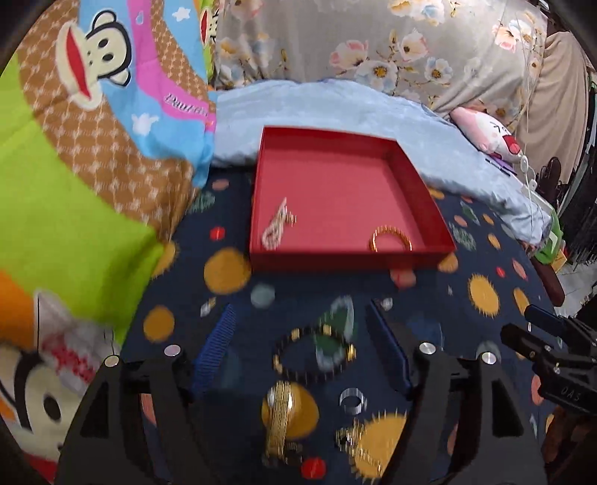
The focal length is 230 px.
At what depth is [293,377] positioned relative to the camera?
0.554 feet

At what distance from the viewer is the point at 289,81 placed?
0.910 metres

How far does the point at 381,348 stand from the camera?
90 mm

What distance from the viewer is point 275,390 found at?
0.159 meters

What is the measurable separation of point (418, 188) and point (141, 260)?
1.274 feet

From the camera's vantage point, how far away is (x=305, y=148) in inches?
14.97

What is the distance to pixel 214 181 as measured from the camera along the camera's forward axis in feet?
1.229

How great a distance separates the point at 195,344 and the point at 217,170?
38.8 centimetres

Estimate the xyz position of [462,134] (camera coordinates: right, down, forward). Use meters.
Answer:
(0.839, -0.549, 0.855)

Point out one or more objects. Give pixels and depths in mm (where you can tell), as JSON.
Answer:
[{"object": "gold watch", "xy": [278, 422], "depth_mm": 140}, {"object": "black beaded bracelet", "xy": [313, 354]}, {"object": "silver ring", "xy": [353, 400]}, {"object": "cartoon monkey blanket", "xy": [93, 149]}, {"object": "light blue quilt", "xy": [336, 112], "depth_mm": 646}, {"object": "red tray", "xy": [414, 177], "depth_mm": 319}]

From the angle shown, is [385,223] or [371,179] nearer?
[385,223]

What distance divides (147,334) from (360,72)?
48.79 inches

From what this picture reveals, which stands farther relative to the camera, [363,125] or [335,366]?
[363,125]

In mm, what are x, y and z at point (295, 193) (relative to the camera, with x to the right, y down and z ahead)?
(-4, -70, 322)

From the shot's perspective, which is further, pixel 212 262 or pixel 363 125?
pixel 363 125

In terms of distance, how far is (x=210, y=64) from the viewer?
25.58 inches

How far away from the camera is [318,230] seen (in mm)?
286

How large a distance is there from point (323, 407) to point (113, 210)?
29.4cm
